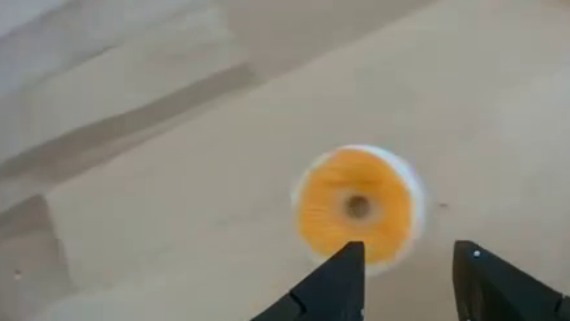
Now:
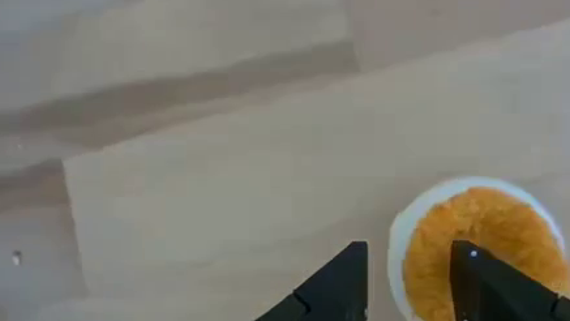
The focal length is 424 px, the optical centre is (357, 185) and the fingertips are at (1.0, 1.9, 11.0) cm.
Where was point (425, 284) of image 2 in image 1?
[323, 239]
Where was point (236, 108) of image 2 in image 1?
[169, 130]
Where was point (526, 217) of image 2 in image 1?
[380, 167]
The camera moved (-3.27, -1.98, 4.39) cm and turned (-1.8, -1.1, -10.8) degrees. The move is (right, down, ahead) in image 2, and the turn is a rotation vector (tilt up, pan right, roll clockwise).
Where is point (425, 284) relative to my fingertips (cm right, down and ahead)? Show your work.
Match in image 1: (323, 239)
Lens distortion: small
Corrected for the turn = (323, 239) rotated by (1.8, 1.1, 10.8) degrees = (323, 219)
Shift in x = 323 - 425 = -102 px
Pixels from centre = 323 - 357 = -34 px
Depth = (focal length · move right - pixels from centre · move ahead) / shift = (424 · (-3.27) - (-34) · 4.39) / (-102) = (-1386.48 - (-149.26)) / (-102) = -1237.22 / (-102) = 12.1 cm
Right of the camera = (x - centre x) · depth / focal length = (425 - 357) · 12.1 / 424 = 1.9 cm
Down from the camera = (y - centre y) · depth / focal length = (284 - 185) · 12.1 / 424 = 2.8 cm
Offset = (right, down, depth) - fingertips = (1.9, 2.8, 12.1) - (1.0, 1.9, 11.0) = (0.9, 0.9, 1.1) cm
If I closed now, would that point be between the fingertips? maybe
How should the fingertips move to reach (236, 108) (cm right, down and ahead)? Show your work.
Match in image 1: (169, 130)
Lens distortion: small
Corrected for the turn = (169, 130) rotated by (1.8, 1.1, 10.8) degrees = (192, 83)
Shift in x = 192 - 236 = -44 px
Pixels from centre = 192 - 357 = -165 px
Depth = (focal length · move right - pixels from centre · move ahead) / shift = (424 · (-3.27) - (-165) · 4.39) / (-44) = (-1386.48 - (-724.35)) / (-44) = -662.13 / (-44) = 15.0 cm
Right of the camera = (x - centre x) · depth / focal length = (236 - 357) · 15.0 / 424 = -4.3 cm
Down from the camera = (y - centre y) · depth / focal length = (108 - 185) · 15.0 / 424 = -2.7 cm
Offset = (right, down, depth) - fingertips = (-4.3, -2.7, 15.0) - (1.0, 1.9, 11.0) = (-5.3, -4.6, 4.0) cm
If I closed now, would that point be between the fingertips? no
